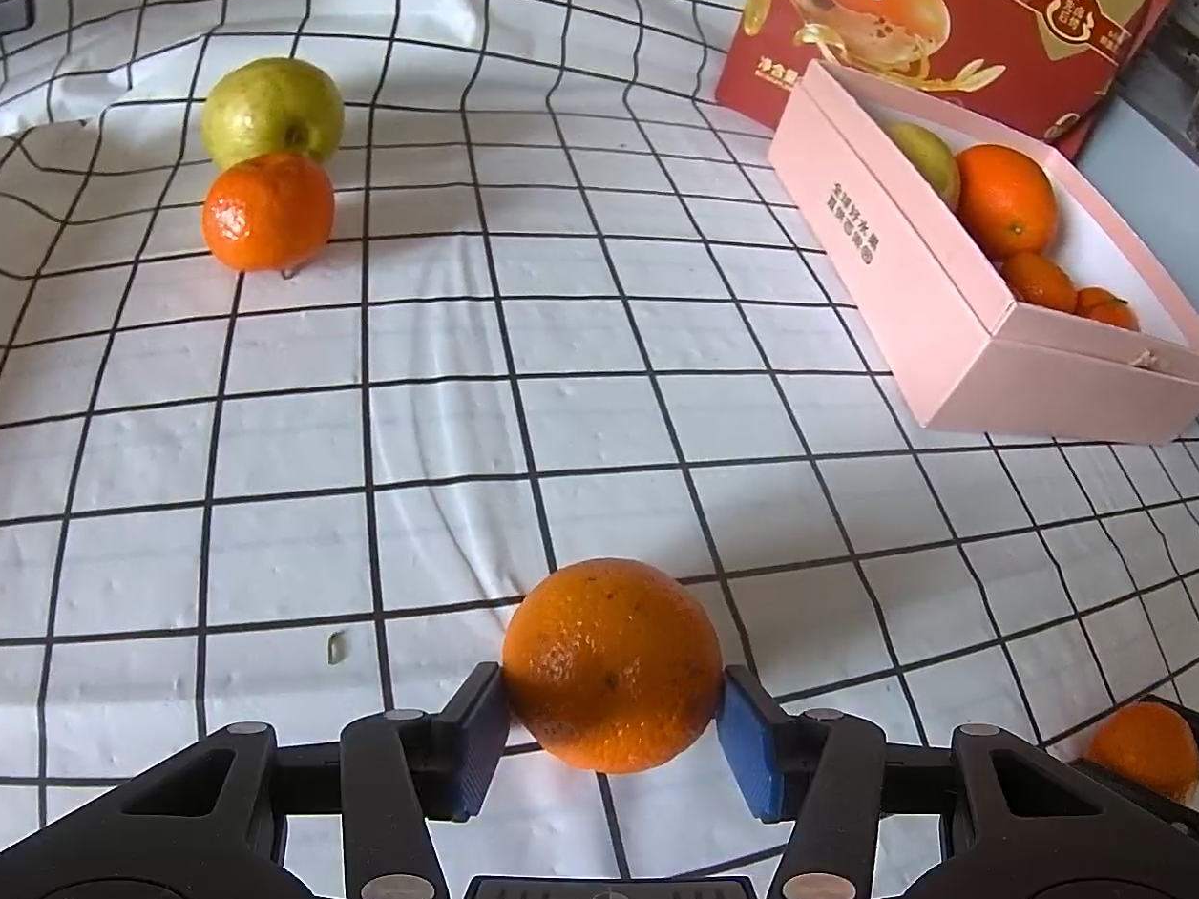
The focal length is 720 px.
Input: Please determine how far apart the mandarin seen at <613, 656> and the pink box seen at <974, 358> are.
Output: roughly 178 millimetres
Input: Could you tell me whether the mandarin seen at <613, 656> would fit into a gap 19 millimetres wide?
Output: no
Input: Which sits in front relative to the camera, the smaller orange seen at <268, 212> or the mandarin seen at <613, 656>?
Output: Going with the mandarin.
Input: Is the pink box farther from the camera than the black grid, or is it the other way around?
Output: The more distant is the pink box.
